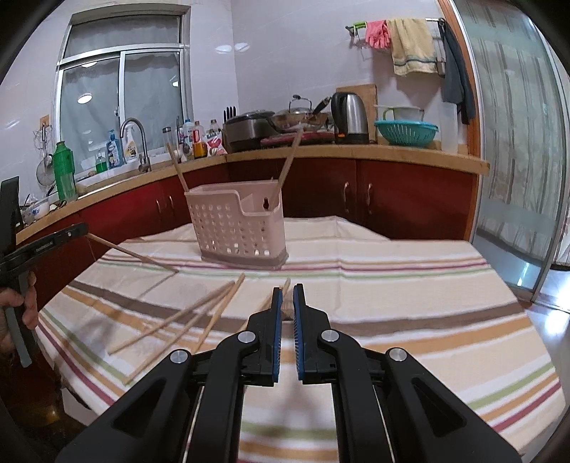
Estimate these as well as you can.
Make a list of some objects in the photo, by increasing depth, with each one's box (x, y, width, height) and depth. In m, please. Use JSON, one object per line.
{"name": "pink plastic basket", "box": [185, 181, 103, 88], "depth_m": 0.370}
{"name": "electric kettle", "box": [331, 92, 38, 52], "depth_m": 0.724}
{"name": "teal plastic colander", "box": [375, 120, 64, 27], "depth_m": 0.732}
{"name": "wooden cutting board", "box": [336, 84, 41, 57], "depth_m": 0.937}
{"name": "blue spray bottle", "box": [107, 129, 17, 39], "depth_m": 1.020}
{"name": "metal faucet", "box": [120, 118, 31, 54], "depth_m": 1.094}

